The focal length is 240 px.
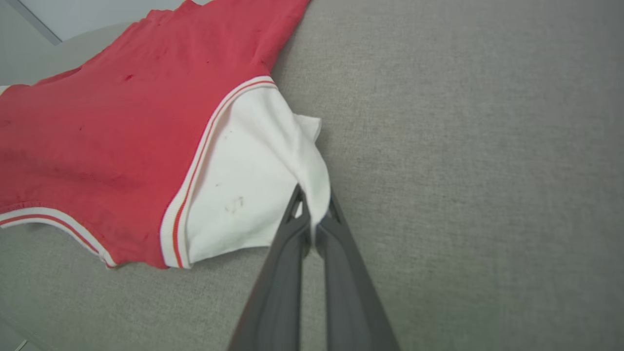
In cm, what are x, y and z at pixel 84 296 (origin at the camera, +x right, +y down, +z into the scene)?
(-17.7, 9.8, 17.7)

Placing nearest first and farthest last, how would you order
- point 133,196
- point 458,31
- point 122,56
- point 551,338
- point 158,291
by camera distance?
point 551,338 < point 158,291 < point 133,196 < point 458,31 < point 122,56

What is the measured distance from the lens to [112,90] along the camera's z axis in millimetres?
290

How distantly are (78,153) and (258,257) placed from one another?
0.217 meters

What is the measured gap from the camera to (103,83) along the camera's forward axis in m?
0.306

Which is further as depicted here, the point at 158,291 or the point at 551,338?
the point at 158,291

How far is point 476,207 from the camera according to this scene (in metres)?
0.144

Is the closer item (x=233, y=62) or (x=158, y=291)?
(x=158, y=291)

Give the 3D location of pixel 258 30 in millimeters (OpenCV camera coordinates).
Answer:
(-62, -170, 284)

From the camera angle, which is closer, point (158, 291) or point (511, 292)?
point (511, 292)

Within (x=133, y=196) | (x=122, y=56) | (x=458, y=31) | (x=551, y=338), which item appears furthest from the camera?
(x=122, y=56)

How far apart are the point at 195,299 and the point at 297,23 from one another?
0.986 feet

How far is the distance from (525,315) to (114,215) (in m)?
0.281

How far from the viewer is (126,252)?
6.90 inches

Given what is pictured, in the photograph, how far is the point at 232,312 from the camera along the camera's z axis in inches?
5.80

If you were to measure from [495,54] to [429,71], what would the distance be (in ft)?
0.202

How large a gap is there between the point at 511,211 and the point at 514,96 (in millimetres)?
97

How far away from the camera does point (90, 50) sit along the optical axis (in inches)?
16.52

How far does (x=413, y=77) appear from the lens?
20.3 cm

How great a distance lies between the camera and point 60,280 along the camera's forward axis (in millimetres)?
187

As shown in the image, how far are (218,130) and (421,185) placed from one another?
0.149 metres

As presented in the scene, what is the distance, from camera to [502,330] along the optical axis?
0.116 metres

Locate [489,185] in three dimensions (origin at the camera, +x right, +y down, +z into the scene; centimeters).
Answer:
(11.4, 0.8, 14.8)
